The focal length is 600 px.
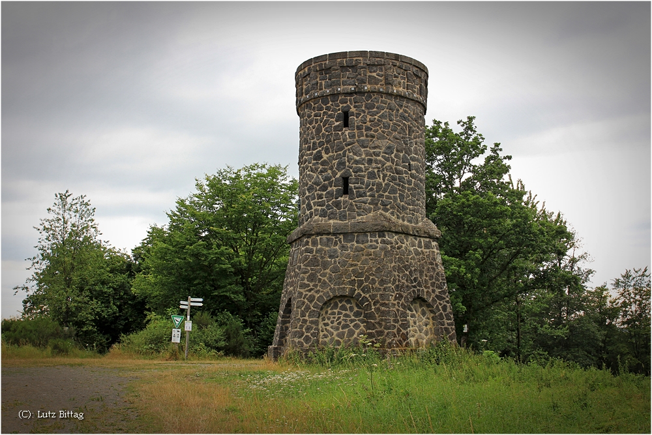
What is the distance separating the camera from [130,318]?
3306cm

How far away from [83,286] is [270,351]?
16077mm

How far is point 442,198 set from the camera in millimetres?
24844

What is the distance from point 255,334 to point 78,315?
860 cm

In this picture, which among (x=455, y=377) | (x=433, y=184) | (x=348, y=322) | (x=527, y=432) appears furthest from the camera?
(x=433, y=184)

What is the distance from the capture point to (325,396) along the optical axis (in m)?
10.4

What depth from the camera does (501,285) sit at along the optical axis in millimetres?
25391

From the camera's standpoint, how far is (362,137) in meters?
17.6

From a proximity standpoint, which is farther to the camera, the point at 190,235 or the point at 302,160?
the point at 190,235

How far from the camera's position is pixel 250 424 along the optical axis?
29.2 ft

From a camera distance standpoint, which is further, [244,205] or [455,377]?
[244,205]

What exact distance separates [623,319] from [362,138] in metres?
23.3

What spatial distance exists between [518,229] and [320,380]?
14162mm

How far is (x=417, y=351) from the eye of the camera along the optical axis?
16.2 m

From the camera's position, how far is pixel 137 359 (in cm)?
1980

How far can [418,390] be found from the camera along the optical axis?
34.3 feet

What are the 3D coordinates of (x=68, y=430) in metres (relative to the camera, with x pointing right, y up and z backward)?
(-3.64, -3.01, -8.46)

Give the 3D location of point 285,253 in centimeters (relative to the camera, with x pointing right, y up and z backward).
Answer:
(-196, -175, -2916)

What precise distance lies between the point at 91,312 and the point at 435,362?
2027 centimetres

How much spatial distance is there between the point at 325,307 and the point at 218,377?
4121 millimetres

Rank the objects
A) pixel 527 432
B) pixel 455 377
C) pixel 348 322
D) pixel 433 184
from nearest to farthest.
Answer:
pixel 527 432, pixel 455 377, pixel 348 322, pixel 433 184

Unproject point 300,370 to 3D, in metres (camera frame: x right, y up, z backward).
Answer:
(-0.61, -3.70, -14.49)

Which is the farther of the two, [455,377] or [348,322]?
[348,322]
